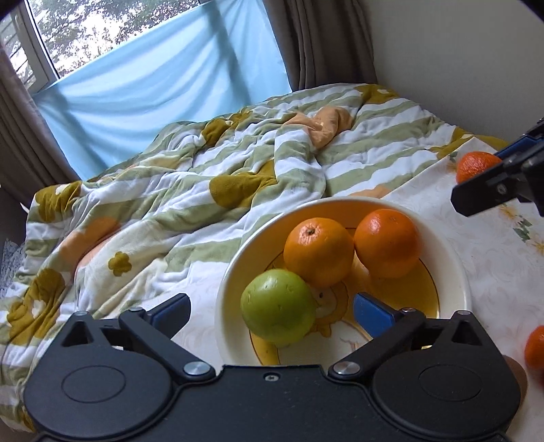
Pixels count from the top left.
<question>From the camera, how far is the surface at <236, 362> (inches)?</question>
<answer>6.5 in</answer>
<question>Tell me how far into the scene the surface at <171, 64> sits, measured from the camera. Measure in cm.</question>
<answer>98.2 cm</answer>
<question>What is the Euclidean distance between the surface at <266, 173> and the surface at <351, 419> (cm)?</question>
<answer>64.6 cm</answer>
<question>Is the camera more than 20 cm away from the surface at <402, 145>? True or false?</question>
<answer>true</answer>
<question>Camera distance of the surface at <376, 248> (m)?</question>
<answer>0.180 m</answer>
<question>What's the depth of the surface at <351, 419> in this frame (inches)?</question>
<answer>1.7 in</answer>
